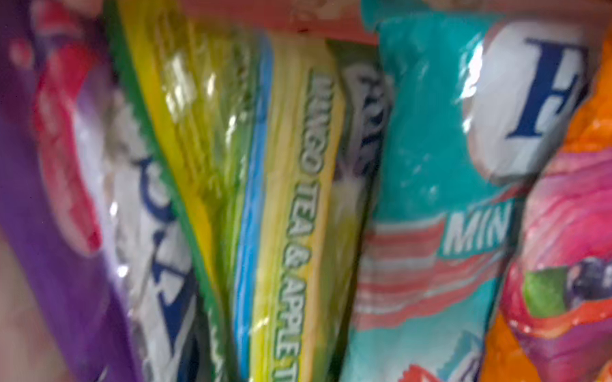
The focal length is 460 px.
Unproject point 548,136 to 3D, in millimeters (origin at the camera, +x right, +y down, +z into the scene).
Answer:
(47, -9, 94)

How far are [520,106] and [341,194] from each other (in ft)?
0.123

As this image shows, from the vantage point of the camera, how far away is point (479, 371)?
0.349 ft

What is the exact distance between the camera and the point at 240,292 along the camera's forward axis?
0.301ft

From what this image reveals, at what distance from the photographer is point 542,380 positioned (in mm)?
105

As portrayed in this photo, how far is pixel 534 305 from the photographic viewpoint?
10.0 centimetres

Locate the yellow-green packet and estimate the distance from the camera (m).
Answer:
(280, 256), 0.092 m

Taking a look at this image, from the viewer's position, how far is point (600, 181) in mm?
94

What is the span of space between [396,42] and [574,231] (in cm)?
5.1

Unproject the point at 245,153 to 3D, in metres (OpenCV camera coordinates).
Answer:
(-0.012, -0.006, 0.091)

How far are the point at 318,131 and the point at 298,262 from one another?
25 mm

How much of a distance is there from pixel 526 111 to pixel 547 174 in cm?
1.3

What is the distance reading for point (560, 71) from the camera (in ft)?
0.298

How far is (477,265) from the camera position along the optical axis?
0.099 meters

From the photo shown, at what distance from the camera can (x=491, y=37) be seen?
89 mm
